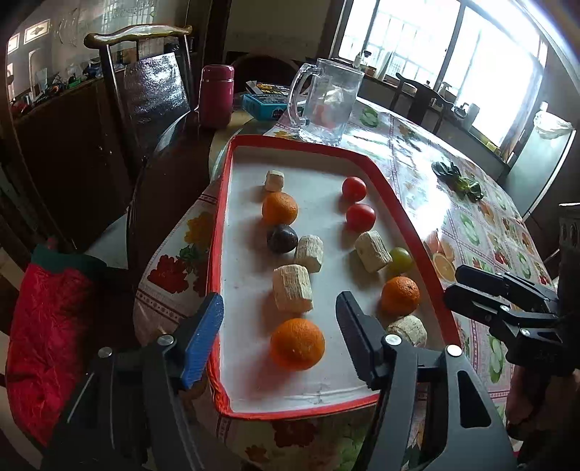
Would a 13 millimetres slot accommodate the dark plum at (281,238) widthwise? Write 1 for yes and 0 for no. 0
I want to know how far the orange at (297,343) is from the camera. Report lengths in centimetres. 12 centimetres
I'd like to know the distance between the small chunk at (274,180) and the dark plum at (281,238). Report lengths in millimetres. 81 millimetres
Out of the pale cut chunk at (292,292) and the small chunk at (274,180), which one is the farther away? the small chunk
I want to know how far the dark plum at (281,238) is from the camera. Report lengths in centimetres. 19 centimetres
